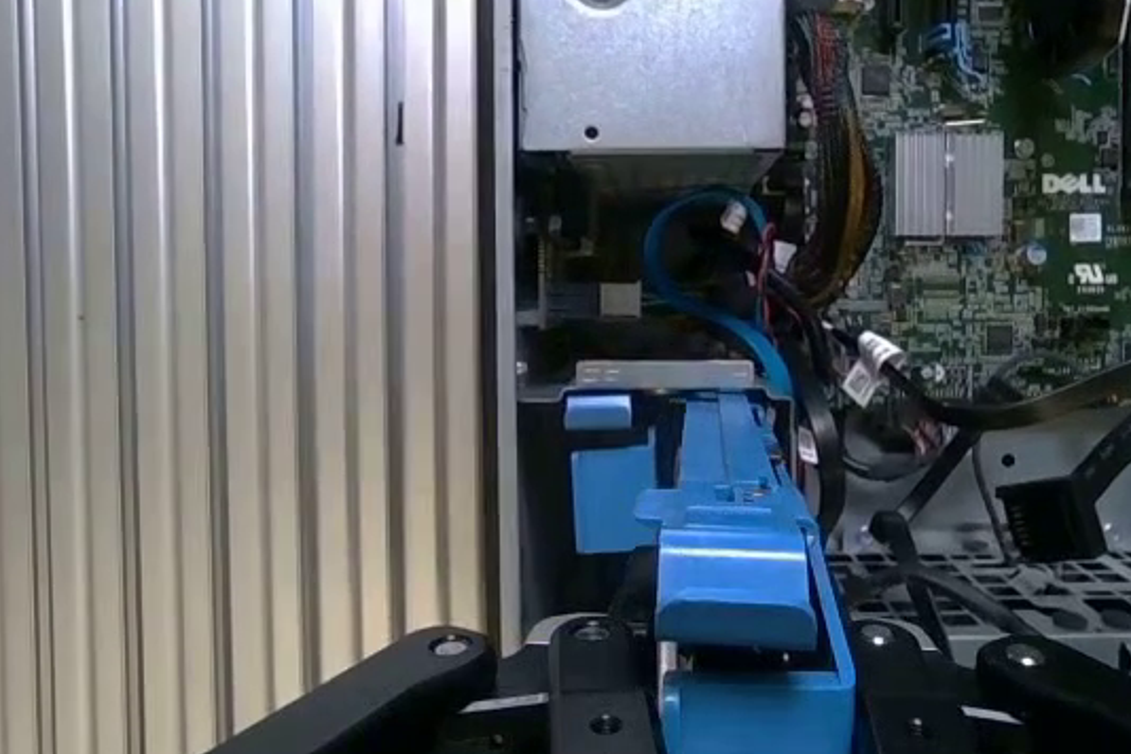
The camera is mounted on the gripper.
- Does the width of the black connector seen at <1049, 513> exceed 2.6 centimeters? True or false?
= false
